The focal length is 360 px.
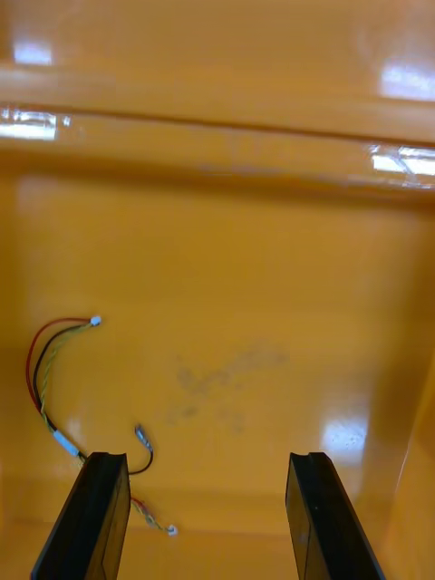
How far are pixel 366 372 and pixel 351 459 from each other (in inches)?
2.86

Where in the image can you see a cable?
(66, 443)

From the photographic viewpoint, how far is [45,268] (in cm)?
22.2

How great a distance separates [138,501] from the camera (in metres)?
0.27

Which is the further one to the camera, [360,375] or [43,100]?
[360,375]

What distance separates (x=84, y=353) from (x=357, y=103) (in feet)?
0.68

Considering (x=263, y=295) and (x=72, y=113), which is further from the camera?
(x=263, y=295)

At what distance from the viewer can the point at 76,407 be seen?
24.9cm

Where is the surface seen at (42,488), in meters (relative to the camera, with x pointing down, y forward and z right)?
(0.151, 0.268, -0.127)

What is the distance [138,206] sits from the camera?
21.2 cm

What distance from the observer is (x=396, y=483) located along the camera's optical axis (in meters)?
0.27

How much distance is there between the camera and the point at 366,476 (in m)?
0.27

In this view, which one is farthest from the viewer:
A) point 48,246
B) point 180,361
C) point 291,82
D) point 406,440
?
point 406,440

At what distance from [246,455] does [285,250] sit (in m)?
0.15

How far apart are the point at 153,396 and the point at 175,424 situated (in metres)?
0.03

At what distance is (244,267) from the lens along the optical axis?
22.3cm

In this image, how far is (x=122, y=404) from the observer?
24.8 centimetres

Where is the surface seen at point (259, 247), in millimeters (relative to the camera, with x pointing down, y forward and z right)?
(-26, 220, 30)
